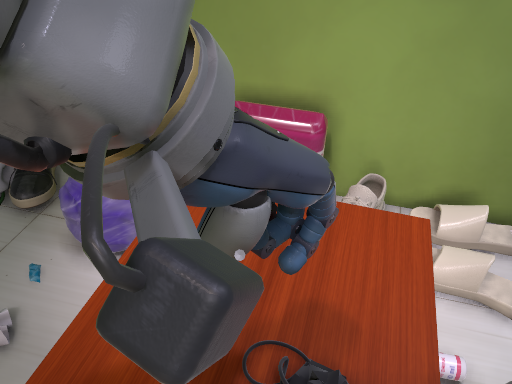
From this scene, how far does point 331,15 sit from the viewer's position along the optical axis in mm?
861

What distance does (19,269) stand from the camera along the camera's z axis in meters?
0.86

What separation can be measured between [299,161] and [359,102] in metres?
0.81

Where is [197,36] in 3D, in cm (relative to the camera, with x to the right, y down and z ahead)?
(-1.8, -4.8, 13.6)

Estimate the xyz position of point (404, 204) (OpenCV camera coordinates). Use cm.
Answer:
(35.8, 3.0, 106.3)

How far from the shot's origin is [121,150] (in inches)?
5.05

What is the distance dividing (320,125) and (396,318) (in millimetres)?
600

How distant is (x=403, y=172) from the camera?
101.5 cm

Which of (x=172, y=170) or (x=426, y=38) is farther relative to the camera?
(x=426, y=38)

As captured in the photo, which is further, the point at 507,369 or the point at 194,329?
the point at 507,369

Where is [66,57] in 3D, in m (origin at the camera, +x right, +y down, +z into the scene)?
(-0.040, -0.028, 0.092)

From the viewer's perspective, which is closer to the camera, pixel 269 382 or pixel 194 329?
pixel 194 329

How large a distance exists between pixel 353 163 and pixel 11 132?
0.97m

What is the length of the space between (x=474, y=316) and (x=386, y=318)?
0.55 m

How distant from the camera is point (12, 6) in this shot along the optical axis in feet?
0.28

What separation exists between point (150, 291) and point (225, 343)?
0.061 ft

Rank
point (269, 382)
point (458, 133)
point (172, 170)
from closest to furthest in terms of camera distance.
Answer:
1. point (172, 170)
2. point (269, 382)
3. point (458, 133)

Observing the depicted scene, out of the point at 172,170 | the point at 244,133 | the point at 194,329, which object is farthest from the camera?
the point at 244,133

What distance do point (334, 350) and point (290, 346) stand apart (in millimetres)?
35

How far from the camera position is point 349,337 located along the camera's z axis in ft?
1.16

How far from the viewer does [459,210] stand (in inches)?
37.63

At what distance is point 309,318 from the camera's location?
36.7 centimetres

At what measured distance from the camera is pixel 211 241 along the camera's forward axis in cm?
18.0
